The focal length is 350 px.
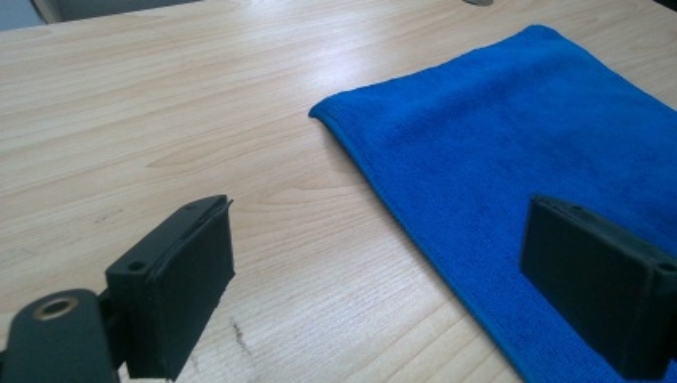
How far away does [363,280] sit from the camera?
0.182m

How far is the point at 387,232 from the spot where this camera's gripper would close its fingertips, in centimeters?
9.2

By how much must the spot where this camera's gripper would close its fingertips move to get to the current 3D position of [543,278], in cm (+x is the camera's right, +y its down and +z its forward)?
(3.6, 1.3, -3.5)

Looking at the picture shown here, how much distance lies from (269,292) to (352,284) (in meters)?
0.043

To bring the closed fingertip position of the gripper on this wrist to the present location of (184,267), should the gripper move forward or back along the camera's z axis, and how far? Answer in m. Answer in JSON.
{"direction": "back", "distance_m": 0.041}

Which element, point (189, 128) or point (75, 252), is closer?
point (75, 252)

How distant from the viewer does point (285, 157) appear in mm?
226

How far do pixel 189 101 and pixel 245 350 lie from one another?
0.576 ft

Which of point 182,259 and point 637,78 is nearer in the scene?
point 182,259

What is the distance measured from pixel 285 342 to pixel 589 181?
230 millimetres

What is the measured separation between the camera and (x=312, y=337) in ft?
0.534

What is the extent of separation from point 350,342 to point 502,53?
29.6 centimetres

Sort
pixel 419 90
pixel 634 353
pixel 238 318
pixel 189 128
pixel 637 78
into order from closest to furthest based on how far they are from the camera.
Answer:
1. pixel 634 353
2. pixel 238 318
3. pixel 189 128
4. pixel 419 90
5. pixel 637 78

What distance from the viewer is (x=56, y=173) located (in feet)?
0.652

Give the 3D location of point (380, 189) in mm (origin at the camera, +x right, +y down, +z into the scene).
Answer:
(27, -1, 214)

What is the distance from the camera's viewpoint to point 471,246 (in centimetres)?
20.1

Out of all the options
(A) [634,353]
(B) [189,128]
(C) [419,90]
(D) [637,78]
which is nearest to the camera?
(A) [634,353]

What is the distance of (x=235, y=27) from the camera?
30.8cm

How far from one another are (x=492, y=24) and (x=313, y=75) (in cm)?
22.4

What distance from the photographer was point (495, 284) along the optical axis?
0.618 feet

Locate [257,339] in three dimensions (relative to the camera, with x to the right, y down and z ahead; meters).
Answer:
(-0.037, 0.069, 0.159)

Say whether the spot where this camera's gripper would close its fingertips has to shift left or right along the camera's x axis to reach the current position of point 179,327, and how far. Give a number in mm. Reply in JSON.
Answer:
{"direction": "left", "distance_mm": 42}

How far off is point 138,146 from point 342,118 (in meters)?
0.133

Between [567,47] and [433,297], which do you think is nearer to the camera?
[433,297]

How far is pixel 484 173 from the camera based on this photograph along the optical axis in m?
0.235

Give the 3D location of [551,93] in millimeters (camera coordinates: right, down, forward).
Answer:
(188, -85, 300)

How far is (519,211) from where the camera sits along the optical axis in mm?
218
